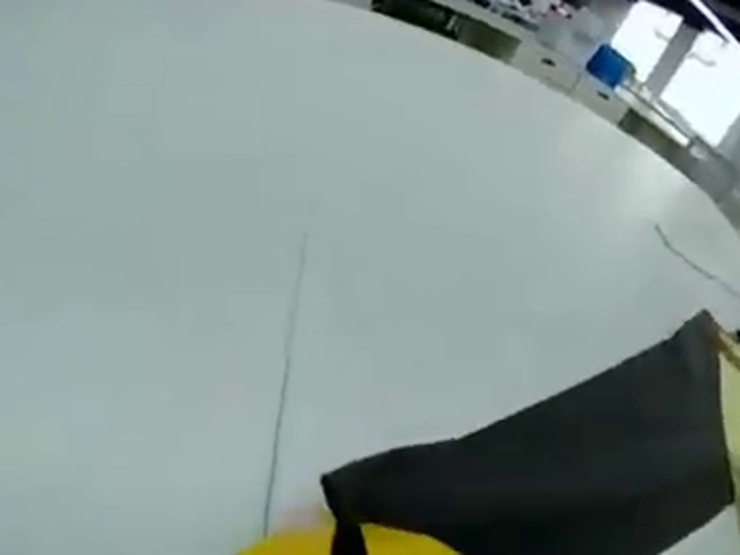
Input: What's the distance to the dark grey sleeve at pixel column 550, row 478 from the camera position?
Output: 17.1 cm
Input: What is the depth value of the point at column 439, row 271?
Output: 25.8 cm
Input: What's the length of the vector from the point at column 48, row 461 to the dark grey sleeve at pixel column 550, row 478?
Output: 21.1 cm
Input: The point at column 460, row 523 — depth?
Output: 14.1 cm
